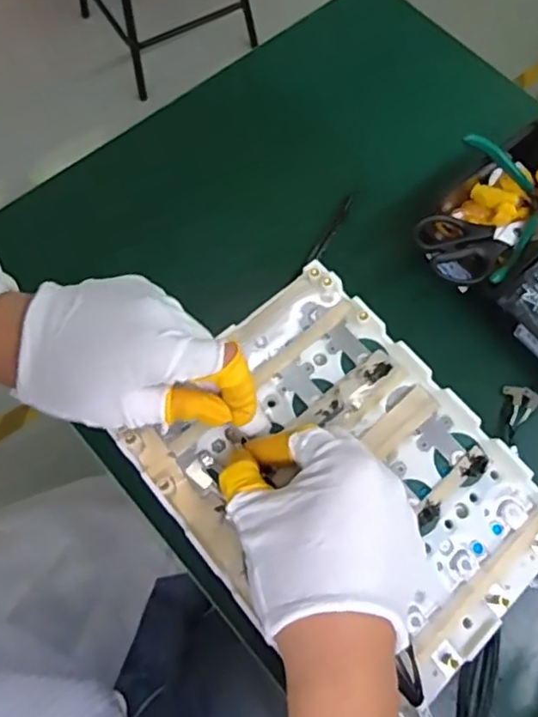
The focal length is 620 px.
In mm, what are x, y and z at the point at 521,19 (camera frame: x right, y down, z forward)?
(907, -1219, 2026)

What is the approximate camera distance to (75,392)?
0.345 m

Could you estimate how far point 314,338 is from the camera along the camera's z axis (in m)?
0.421

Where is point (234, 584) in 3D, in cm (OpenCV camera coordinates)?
(-1.8, 12.3, 36.9)

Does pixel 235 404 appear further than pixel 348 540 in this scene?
Yes

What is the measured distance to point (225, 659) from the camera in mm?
628

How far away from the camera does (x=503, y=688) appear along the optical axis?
1.706ft

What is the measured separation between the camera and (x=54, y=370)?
1.112 feet

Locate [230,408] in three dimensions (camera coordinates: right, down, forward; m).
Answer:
(-0.020, 0.026, 0.359)

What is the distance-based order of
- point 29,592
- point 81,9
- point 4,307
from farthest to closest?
point 81,9
point 29,592
point 4,307

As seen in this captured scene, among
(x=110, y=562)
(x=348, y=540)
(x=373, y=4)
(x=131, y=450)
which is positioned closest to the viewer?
(x=348, y=540)

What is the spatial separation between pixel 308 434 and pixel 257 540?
0.059m

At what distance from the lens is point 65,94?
83.23 inches

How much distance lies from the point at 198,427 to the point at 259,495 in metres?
0.083

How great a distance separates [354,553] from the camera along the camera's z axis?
11.87 inches

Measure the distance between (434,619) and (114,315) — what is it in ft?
0.812

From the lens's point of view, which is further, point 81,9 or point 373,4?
point 81,9

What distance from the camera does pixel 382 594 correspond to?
0.979ft

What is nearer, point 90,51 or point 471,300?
point 471,300

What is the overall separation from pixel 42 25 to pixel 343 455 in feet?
7.556

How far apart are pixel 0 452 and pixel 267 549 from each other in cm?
119.3

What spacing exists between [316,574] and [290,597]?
0.016m

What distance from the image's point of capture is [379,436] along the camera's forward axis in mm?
399
